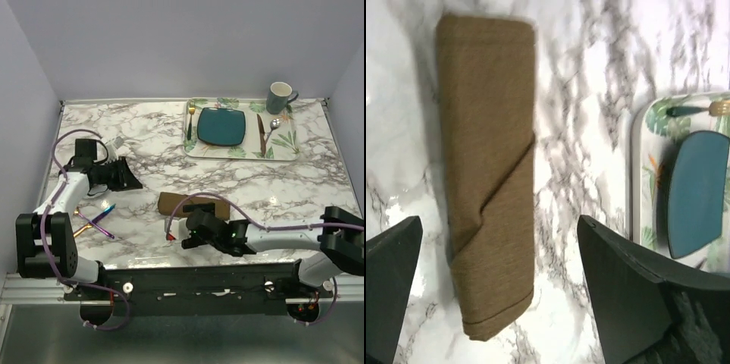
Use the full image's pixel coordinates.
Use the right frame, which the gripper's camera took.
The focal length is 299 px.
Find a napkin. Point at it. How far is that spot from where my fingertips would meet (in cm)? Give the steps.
Where the fingertips would meet: pixel (498, 223), depth ~ 14.9 cm
Napkin: pixel (489, 152), depth ~ 22.6 cm
Forward = object depth - fingertip depth = 22.6 - 14.9 = 7.7 cm
Right of the fingertips ~ -1.0 cm
Down from the fingertips ~ -4.3 cm
Distance = sqrt(forward**2 + right**2 + down**2) = sqrt(7.7**2 + (-1.0)**2 + (-4.3)**2) = 8.9 cm
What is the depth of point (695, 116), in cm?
45.3
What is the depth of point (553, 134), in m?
0.300
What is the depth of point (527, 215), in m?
0.259
